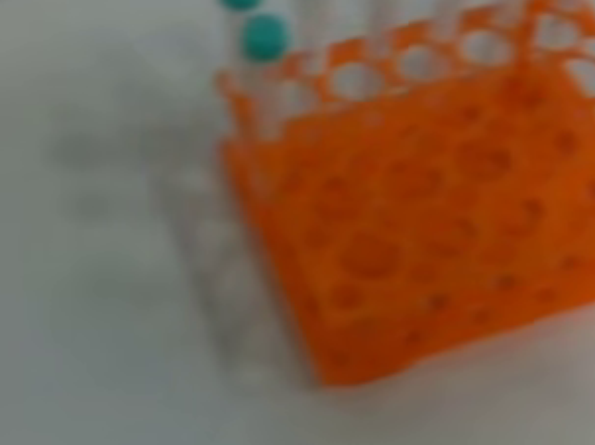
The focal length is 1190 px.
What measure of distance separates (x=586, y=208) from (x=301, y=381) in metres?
0.15

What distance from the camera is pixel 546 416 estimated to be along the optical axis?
51.1 cm

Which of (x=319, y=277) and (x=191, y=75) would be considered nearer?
(x=319, y=277)

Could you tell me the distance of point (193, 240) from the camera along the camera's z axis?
0.57 metres

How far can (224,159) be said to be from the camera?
1.965 feet

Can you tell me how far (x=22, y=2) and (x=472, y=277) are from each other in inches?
12.78

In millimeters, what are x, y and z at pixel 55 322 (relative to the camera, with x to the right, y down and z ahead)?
(-108, 45, 533)

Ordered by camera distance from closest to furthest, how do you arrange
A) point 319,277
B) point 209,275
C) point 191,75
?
1. point 319,277
2. point 209,275
3. point 191,75

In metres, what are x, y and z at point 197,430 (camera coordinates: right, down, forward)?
(-0.042, 0.088, 0.498)

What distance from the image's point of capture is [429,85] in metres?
0.58

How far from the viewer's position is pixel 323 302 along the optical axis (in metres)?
0.48

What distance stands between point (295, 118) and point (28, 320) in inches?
6.01

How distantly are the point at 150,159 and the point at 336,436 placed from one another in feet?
0.60

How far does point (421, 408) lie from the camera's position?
20.10 inches

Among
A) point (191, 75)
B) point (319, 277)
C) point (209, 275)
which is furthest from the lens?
point (191, 75)

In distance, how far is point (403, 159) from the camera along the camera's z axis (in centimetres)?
54.8

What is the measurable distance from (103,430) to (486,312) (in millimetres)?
174

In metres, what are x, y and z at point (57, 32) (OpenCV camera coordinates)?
(-0.131, -0.104, 0.666)

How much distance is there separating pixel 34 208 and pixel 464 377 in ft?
0.73

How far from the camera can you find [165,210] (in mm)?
579

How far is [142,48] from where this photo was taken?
0.66 metres

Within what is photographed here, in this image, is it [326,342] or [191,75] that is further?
[191,75]

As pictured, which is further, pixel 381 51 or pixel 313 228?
pixel 381 51
